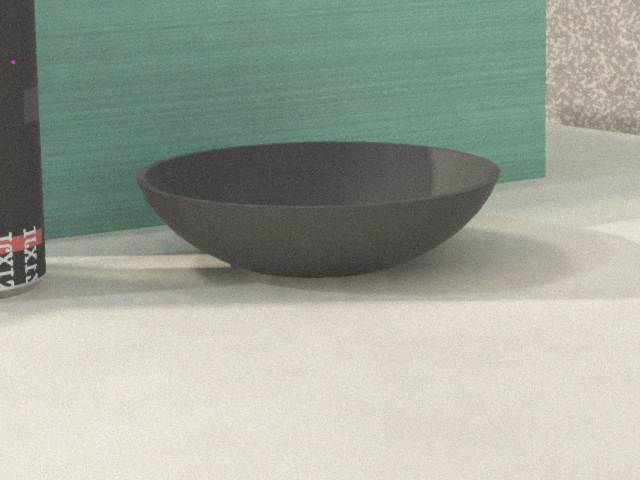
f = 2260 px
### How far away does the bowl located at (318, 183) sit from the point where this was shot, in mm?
Approximately 887 millimeters.

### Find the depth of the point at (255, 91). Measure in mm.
Approximately 913 millimeters.

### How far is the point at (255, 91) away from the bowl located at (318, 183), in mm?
Approximately 52 millimeters.

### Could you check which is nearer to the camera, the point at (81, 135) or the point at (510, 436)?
The point at (510, 436).

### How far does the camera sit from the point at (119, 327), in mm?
Approximately 743 millimeters.

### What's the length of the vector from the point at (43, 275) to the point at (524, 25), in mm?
Approximately 274 millimeters.

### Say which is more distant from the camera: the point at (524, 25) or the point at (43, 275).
The point at (524, 25).

